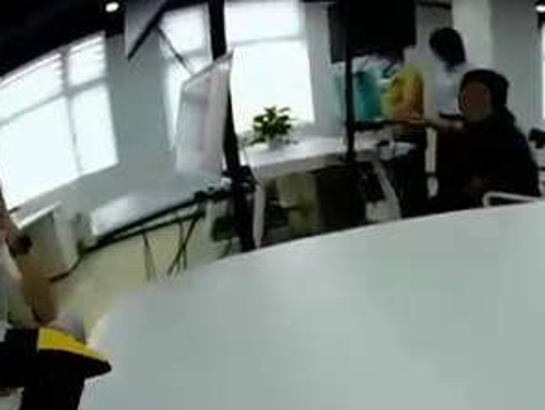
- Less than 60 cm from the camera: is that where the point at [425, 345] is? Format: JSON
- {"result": true}
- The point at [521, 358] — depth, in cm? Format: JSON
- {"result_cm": 27.1}
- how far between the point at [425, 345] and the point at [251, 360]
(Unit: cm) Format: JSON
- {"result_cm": 16.8}
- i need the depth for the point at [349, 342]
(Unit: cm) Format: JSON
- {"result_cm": 35.4}
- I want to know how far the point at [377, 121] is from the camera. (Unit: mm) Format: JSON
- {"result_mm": 1665}
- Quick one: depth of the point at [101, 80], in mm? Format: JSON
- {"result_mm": 4012}
